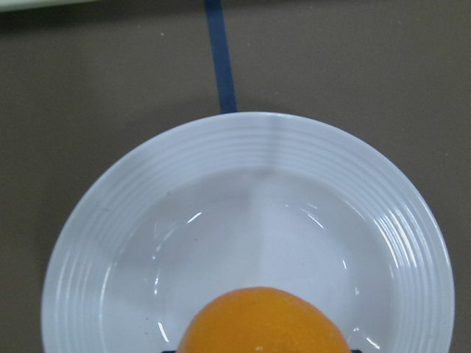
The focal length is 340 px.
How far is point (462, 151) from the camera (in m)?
0.22
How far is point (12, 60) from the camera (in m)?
0.20
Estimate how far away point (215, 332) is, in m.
0.14
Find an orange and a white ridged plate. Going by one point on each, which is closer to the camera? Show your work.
Orange: pixel (259, 319), depth ≈ 13.7 cm
White ridged plate: pixel (236, 200), depth ≈ 19.3 cm
Comparison: 13.7 < 19.3
Answer: orange
